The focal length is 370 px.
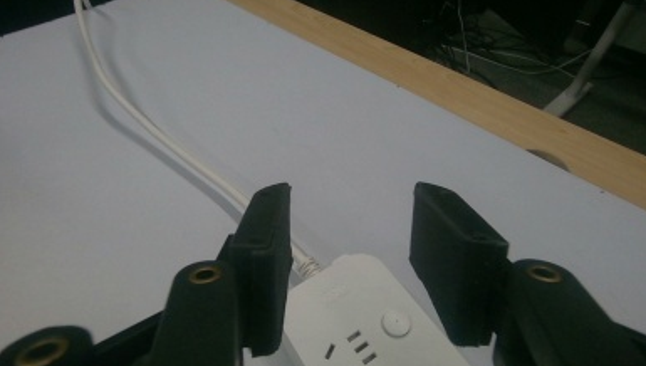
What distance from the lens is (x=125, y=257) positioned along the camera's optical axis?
23.8 centimetres

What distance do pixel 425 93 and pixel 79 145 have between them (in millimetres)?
333

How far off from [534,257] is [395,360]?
0.137 m

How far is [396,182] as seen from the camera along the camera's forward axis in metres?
0.291

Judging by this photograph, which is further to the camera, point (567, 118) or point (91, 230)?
point (567, 118)

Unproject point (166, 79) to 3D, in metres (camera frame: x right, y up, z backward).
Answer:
(-0.162, 0.107, -0.375)

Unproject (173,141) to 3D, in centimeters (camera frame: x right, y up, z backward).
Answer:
(-12.3, 3.4, -29.8)

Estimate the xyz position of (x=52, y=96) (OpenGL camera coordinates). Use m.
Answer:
(-0.265, 0.085, -0.350)

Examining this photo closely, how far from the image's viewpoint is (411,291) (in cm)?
23.0

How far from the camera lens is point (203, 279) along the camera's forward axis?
6.9cm

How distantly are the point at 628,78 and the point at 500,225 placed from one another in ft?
6.427

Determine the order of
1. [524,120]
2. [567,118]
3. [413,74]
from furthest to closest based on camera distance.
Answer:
[567,118] → [413,74] → [524,120]

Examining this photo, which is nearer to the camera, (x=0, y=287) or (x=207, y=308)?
(x=207, y=308)

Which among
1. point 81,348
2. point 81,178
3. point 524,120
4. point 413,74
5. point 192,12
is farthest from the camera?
point 192,12

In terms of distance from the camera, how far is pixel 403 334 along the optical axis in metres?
0.180

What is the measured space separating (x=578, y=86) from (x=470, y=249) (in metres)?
1.729

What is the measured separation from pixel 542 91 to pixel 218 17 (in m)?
1.577

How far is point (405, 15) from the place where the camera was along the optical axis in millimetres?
1678

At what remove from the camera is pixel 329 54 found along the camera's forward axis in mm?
416

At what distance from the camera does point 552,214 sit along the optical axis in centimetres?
27.5

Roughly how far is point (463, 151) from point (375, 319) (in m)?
0.188

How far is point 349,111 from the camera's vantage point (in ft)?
1.144

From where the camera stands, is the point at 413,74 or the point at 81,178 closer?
the point at 81,178
